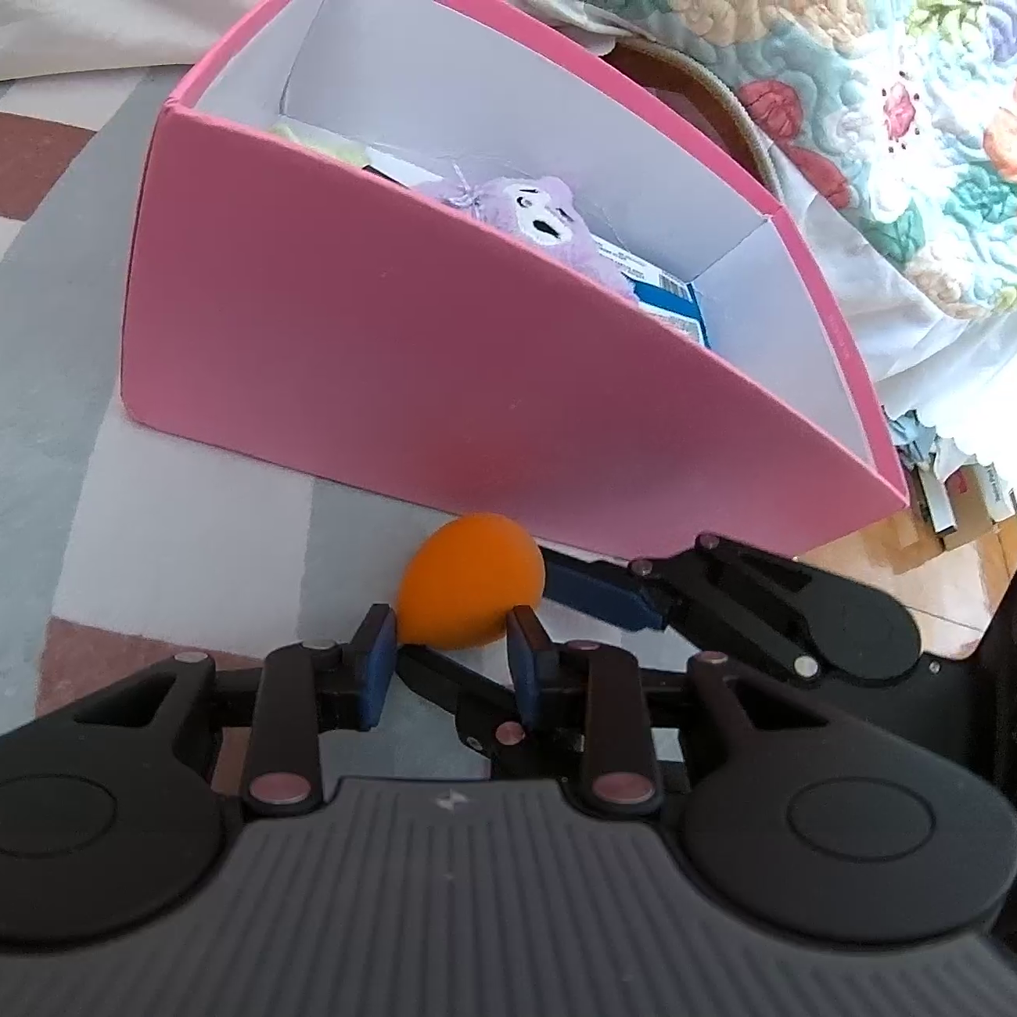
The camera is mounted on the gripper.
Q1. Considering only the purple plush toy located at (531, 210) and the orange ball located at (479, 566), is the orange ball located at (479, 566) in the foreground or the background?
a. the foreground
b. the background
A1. a.

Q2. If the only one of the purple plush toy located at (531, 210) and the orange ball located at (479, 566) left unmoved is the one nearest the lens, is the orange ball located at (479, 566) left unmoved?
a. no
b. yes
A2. b.

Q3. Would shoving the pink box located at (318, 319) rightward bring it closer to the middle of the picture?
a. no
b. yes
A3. b.

